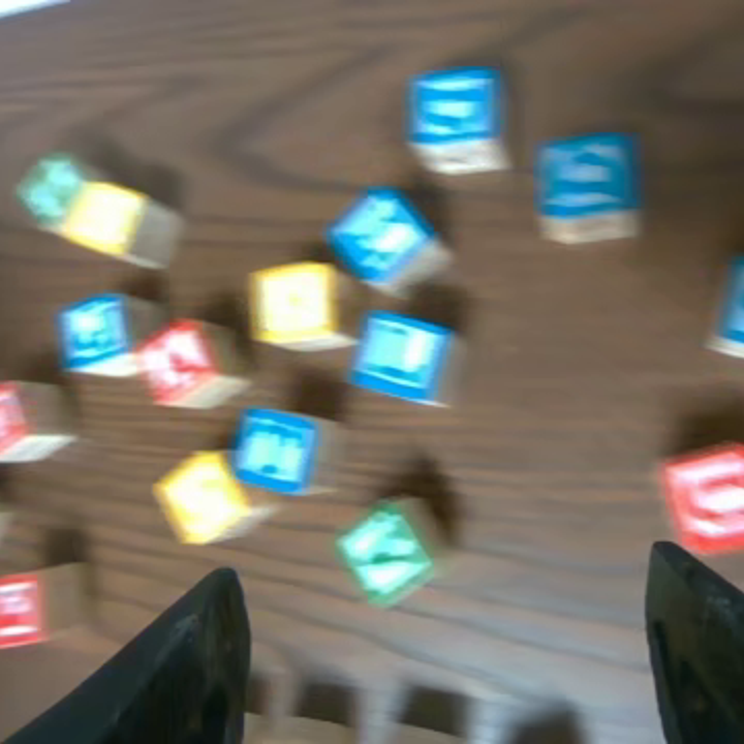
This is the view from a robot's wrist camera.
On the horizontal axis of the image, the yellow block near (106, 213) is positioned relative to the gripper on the left.
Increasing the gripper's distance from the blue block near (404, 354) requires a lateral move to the right.
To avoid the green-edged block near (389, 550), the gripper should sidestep right.
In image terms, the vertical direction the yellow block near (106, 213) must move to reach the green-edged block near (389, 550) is down.
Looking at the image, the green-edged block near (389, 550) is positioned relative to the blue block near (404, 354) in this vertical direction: down.
